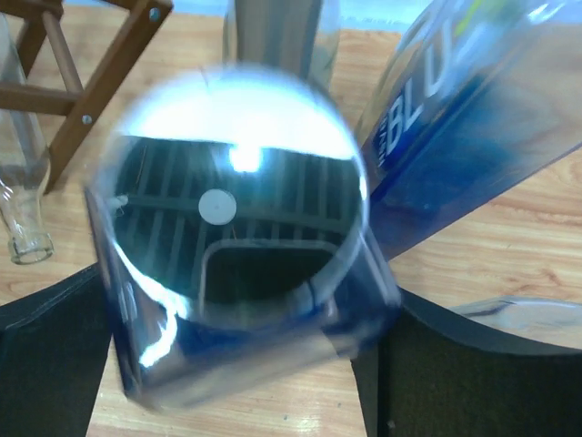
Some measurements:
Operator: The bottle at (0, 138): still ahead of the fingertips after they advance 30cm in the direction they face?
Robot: nope
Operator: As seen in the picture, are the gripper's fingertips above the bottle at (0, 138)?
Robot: nope
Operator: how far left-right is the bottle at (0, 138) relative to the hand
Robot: left by 18.5cm
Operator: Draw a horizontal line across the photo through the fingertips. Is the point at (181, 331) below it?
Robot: yep
